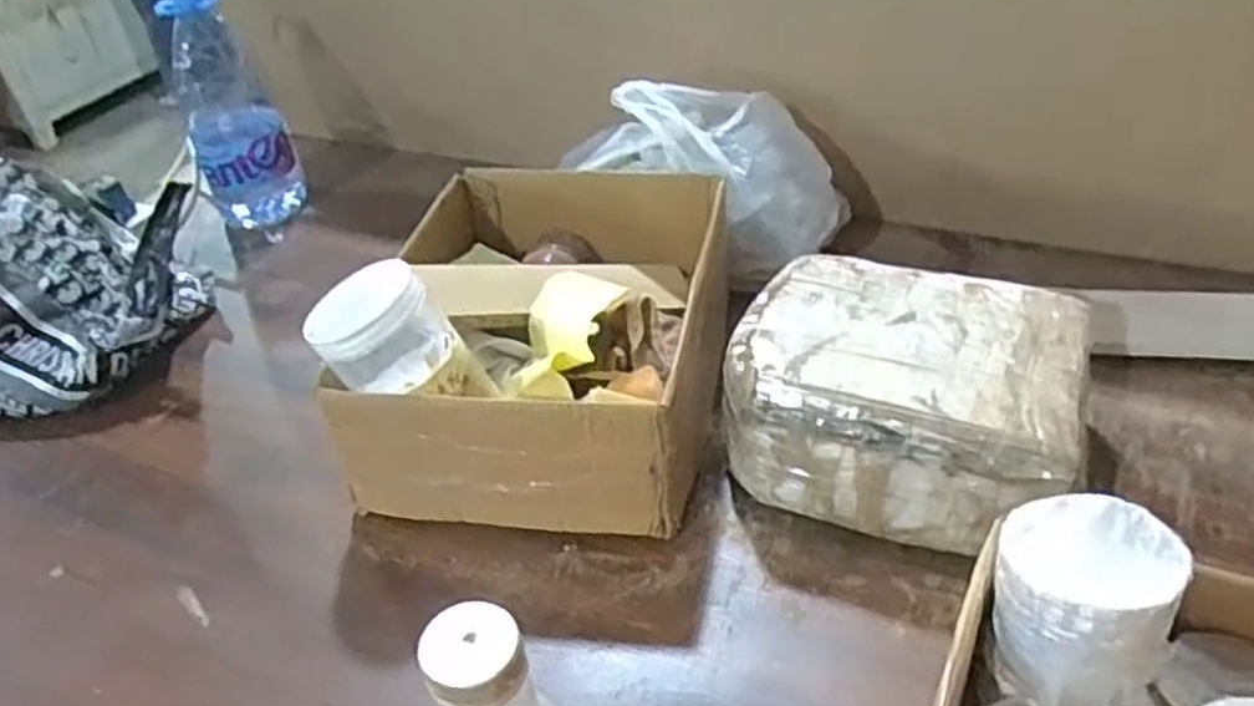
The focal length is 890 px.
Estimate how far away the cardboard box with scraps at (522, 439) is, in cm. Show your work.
Edges: (321, 375), (720, 373)
True size ≈ 33.1 cm
Apparent size = sqrt((720 - 321)^2 + (375 - 373)^2) = 399 px
Distance from the camera = focal length * true size / apparent size = 890 * 33.1 / 399 = 73.8 cm
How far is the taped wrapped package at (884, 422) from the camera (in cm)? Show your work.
Edges: (722, 399), (1087, 399)
True size ≈ 26.8 cm
Apparent size = 1087 - 722 = 365 px
Distance from the camera = focal length * true size / apparent size = 890 * 26.8 / 365 = 65.3 cm
